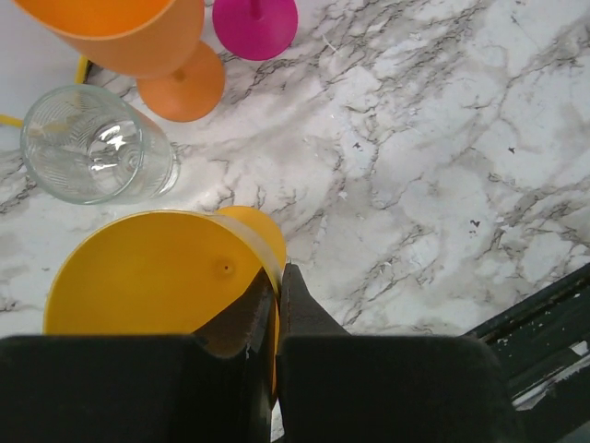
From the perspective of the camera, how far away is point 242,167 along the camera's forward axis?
0.324 metres

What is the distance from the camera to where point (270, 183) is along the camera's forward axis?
327mm

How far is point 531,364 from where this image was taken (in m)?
0.361

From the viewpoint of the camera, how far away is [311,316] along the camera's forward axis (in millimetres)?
90

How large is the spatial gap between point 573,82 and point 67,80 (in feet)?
1.493

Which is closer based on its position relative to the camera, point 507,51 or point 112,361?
point 112,361

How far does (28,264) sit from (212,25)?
0.263m

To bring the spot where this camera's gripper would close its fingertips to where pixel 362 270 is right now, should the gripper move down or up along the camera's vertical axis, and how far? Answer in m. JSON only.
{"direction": "down", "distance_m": 0.023}

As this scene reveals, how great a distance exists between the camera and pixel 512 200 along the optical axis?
1.148 ft

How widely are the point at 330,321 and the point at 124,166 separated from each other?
26.1cm

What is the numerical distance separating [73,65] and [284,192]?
19.5 centimetres

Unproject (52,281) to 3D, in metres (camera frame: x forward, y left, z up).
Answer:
(0.313, 0.216, -0.048)

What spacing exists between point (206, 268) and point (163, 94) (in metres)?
0.205

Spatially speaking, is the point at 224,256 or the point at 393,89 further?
the point at 393,89

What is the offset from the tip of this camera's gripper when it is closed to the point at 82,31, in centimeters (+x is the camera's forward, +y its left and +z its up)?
(5.1, 11.4, 12.7)

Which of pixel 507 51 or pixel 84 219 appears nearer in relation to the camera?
pixel 84 219

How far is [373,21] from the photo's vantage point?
32.8cm

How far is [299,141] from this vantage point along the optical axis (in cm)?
32.7

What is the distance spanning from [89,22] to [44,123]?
6.4 centimetres

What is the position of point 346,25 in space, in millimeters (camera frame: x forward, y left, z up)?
(326, -44, 182)

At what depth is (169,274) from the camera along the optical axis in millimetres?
162

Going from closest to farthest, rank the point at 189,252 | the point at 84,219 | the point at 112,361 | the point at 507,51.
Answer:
the point at 112,361, the point at 189,252, the point at 84,219, the point at 507,51

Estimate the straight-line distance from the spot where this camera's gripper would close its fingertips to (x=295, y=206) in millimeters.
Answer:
185

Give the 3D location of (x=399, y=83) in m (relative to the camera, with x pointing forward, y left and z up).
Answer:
(0.333, -0.094, 0.132)

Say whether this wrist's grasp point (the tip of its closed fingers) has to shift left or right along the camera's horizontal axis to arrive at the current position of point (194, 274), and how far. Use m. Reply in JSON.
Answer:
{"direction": "left", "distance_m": 0.042}

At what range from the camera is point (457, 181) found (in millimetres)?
344

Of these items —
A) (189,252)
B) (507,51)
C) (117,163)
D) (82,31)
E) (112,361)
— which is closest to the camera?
(112,361)
